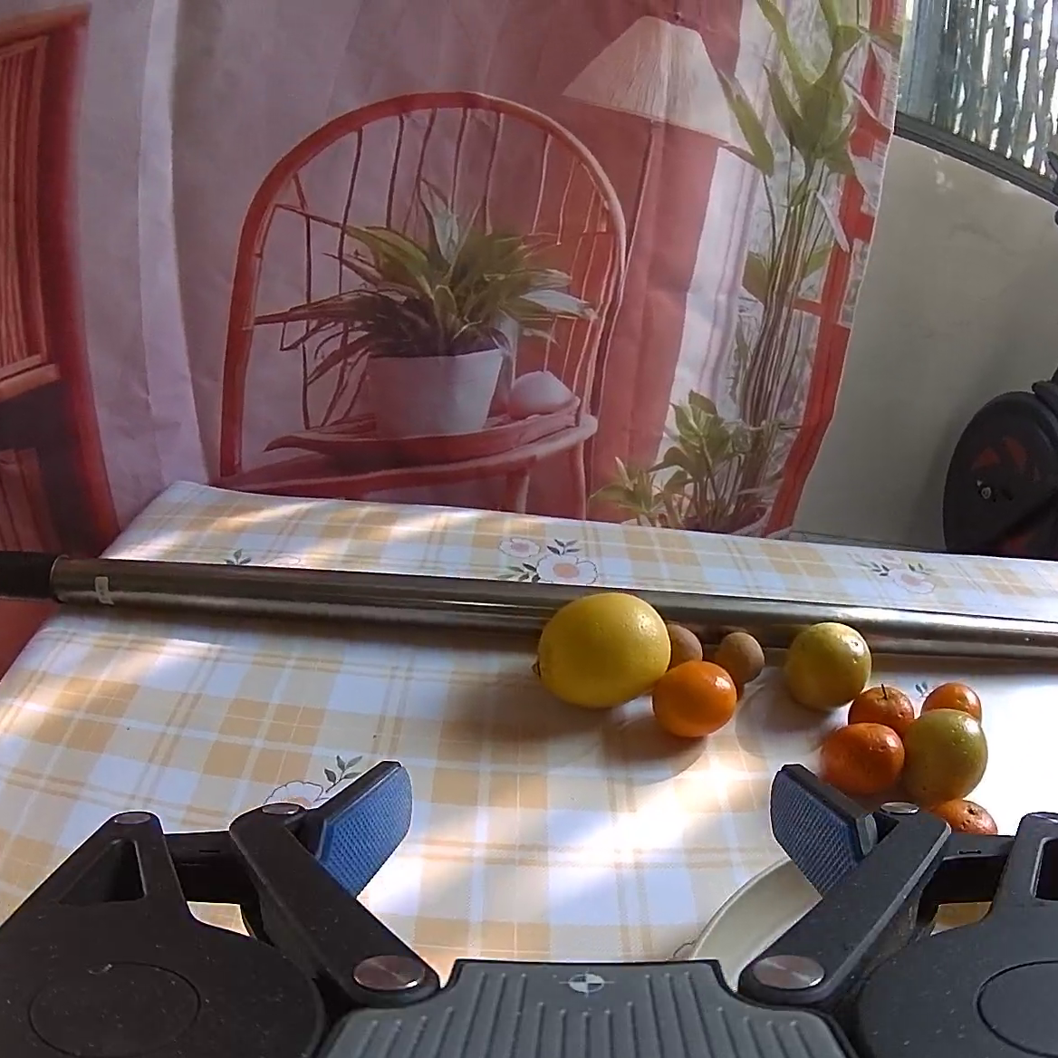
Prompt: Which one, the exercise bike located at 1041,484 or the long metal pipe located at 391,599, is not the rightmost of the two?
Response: The long metal pipe.

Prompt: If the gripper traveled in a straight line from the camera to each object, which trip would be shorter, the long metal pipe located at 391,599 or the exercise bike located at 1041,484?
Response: The long metal pipe.

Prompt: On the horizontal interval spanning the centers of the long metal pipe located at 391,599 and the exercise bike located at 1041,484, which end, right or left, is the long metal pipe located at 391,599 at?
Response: Left.

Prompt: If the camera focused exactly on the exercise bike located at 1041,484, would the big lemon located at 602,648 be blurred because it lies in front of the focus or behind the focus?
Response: In front of the focus.

